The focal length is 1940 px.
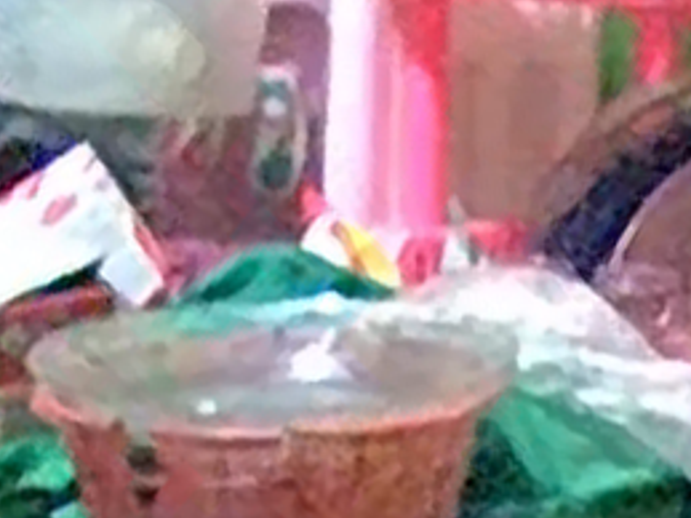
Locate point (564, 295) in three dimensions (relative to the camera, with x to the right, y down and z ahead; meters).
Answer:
(0.110, 0.018, 0.976)

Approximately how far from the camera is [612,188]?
4.055 feet

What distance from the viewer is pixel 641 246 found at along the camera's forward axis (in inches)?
47.76

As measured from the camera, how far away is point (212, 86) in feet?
4.403

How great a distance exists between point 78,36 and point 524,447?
51.8 cm

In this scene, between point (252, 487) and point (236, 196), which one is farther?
point (236, 196)

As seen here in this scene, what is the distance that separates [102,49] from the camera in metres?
1.294

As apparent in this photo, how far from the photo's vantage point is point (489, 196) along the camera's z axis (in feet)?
4.368

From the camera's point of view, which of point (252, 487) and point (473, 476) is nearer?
point (252, 487)

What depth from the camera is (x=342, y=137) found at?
4.428 ft

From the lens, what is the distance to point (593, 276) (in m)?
1.216

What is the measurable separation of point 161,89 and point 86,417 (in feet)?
1.814

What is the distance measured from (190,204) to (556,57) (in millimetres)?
278

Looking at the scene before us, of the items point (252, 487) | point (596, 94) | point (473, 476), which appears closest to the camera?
point (252, 487)

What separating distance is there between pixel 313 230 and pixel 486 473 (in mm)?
432

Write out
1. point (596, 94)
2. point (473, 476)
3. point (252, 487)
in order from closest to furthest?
point (252, 487)
point (473, 476)
point (596, 94)

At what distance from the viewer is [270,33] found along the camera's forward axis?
1.328 meters

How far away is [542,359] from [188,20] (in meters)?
0.485

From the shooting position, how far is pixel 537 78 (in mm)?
1340

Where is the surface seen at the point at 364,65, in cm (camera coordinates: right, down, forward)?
(1.3, -13.2, 132.4)

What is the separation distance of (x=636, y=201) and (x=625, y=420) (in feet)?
1.086

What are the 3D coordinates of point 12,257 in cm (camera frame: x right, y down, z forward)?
(-19.0, -0.1, 114.2)
